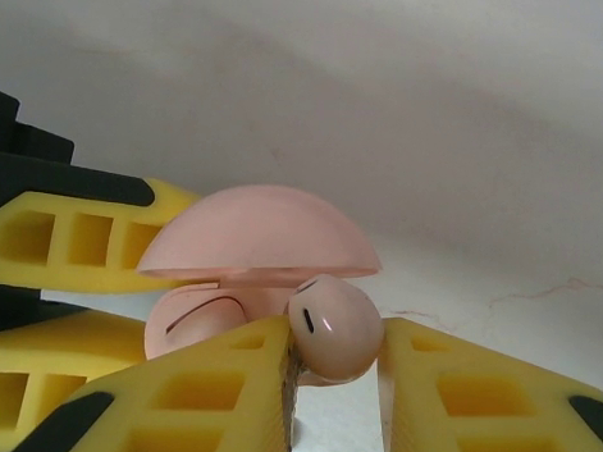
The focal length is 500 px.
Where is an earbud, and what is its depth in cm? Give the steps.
Position in the image: (338, 328)
Endpoints: (312, 280), (360, 376)
Size in pixels = sqrt((360 - 312)^2 + (376 - 280)^2) = 107 px
Physical size: about 1.6 cm
Depth = focal length * physical size / size in pixels = 500 * 1.6 / 107 = 7.5 cm
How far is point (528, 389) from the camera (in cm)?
6.5
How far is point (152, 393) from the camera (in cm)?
6.4
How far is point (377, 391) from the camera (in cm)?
18.0
